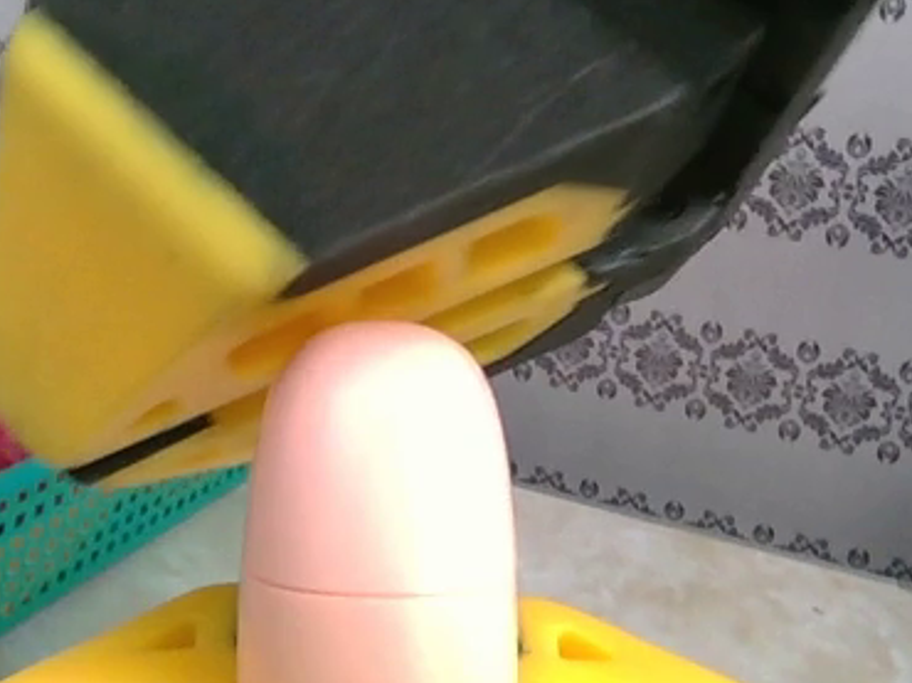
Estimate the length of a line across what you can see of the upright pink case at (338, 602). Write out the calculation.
Physical span ≈ 1.9 cm
Edges: (240, 602), (516, 602)
Apparent span = 516 - 240 = 276 px
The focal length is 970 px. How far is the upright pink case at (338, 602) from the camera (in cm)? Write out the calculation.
Depth = focal length × physical span / apparent span = 970 × 1.9 / 276 = 6.7 cm
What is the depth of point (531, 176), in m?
0.077
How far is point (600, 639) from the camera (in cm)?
7.8
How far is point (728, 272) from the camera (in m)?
0.614
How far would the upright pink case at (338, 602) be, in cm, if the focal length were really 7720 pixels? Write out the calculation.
Depth = focal length × physical span / apparent span = 7720 × 1.9 / 276 = 53.1 cm
